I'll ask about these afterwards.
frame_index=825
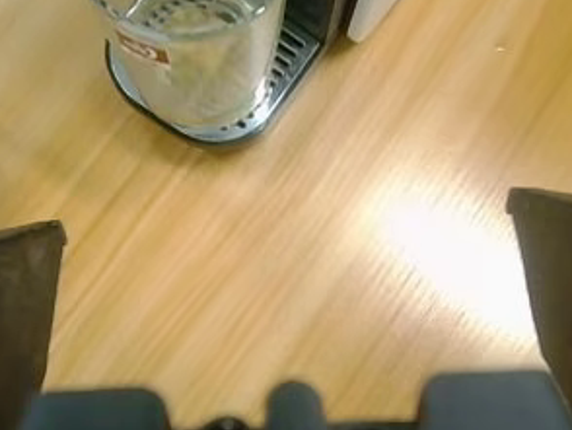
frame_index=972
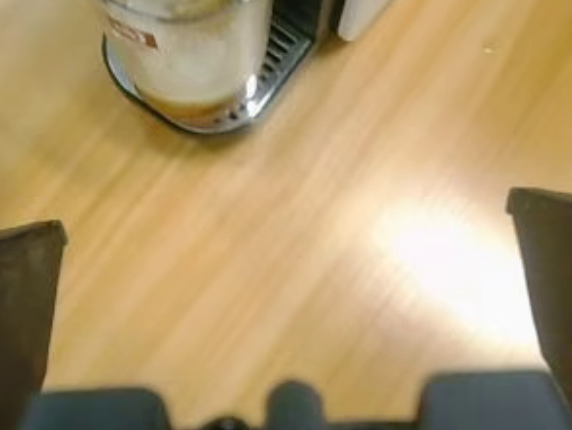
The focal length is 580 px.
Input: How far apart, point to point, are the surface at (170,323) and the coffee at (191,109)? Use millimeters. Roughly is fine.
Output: 98
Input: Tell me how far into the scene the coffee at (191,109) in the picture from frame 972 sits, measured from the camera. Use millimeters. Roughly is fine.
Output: 254
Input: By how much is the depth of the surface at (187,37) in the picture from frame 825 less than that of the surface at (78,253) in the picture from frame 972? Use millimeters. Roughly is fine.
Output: 89
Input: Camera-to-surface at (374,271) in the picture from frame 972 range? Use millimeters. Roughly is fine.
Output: 284
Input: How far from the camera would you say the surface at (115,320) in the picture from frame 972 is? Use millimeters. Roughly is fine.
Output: 266
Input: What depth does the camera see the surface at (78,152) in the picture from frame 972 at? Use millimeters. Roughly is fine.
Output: 285
